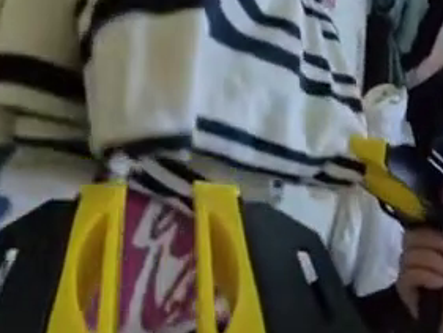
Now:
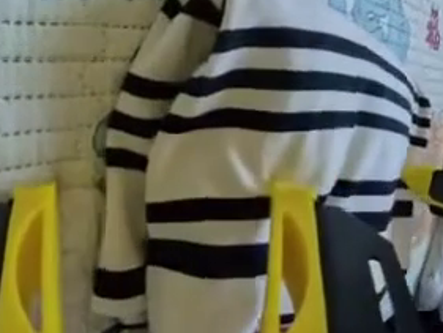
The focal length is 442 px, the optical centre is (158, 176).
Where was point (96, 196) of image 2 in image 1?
out of view
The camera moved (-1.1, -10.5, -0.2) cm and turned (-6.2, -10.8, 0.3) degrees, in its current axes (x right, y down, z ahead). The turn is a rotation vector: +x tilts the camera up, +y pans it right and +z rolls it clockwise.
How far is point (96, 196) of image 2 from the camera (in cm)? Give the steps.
Match in image 1: out of view, so can't triangulate
Estimated depth ≈ 17.6 cm
